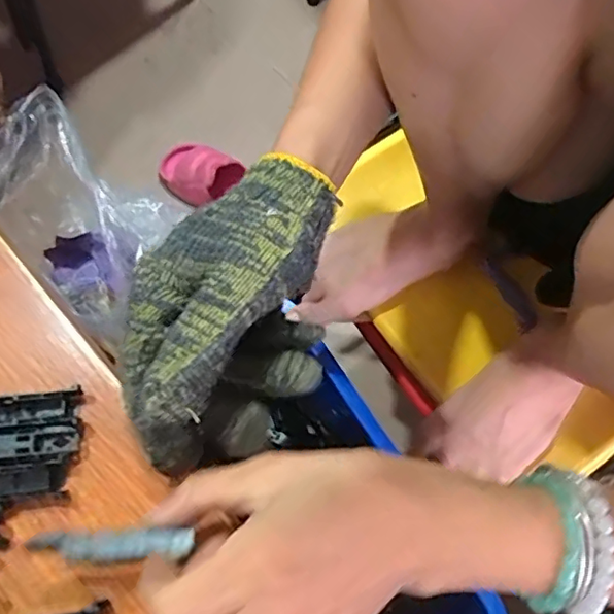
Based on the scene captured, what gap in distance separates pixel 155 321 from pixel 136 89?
0.97 m

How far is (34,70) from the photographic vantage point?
995 millimetres

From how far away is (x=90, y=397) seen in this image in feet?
0.93

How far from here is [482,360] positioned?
0.50 metres

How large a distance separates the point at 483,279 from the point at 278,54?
86.6 centimetres

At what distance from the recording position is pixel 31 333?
0.29 metres

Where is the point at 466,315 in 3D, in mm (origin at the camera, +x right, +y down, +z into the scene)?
(137, 8, 507)

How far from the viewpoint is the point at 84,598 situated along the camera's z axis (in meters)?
0.26

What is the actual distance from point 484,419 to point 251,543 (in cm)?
28.8

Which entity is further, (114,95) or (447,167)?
(114,95)

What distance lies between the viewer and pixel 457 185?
1.230ft

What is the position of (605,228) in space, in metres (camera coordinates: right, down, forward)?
(0.126, -0.033, 0.251)

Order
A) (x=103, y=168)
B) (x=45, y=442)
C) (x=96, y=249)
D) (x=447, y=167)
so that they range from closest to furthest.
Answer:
(x=45, y=442)
(x=447, y=167)
(x=96, y=249)
(x=103, y=168)

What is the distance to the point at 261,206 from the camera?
0.26 meters

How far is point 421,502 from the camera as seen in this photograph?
0.22m

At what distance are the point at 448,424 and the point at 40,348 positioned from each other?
0.30m

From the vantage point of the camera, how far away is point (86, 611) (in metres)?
0.24

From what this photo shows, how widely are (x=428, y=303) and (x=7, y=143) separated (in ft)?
1.93

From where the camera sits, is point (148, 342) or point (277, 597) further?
point (148, 342)

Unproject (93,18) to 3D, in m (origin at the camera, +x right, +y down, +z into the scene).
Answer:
(-0.373, -0.504, 1.058)

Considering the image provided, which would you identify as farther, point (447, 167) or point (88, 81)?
point (88, 81)

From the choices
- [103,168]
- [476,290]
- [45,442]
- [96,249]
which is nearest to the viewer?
[45,442]
